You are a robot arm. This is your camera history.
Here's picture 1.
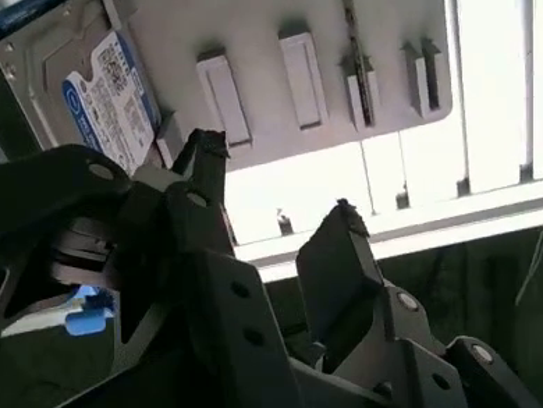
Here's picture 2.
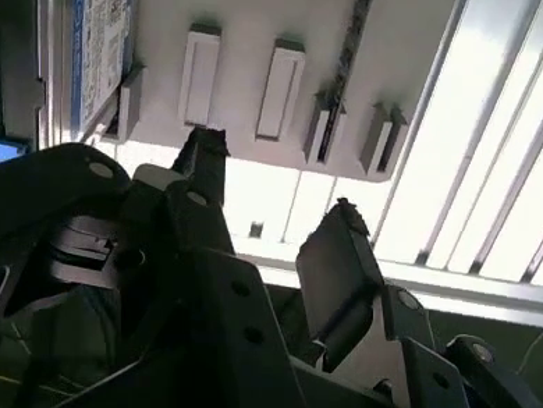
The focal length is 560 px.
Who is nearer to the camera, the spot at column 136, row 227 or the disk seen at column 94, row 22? the spot at column 136, row 227
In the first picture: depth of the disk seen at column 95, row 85 235 millimeters
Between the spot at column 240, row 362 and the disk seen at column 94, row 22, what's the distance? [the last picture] 183 millimeters
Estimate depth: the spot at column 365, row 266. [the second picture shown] 129 millimeters
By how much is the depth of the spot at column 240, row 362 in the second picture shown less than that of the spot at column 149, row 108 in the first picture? 233 millimeters
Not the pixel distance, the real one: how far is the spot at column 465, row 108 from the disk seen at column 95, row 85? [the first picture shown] 221 millimeters
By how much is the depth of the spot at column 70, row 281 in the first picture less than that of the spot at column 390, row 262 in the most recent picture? 297 millimeters
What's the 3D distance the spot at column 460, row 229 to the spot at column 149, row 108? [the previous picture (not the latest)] 223 millimeters
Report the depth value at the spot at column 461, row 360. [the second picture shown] 116 millimeters
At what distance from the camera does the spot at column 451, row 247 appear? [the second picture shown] 392 millimeters
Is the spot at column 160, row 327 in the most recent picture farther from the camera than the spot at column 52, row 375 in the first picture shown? no
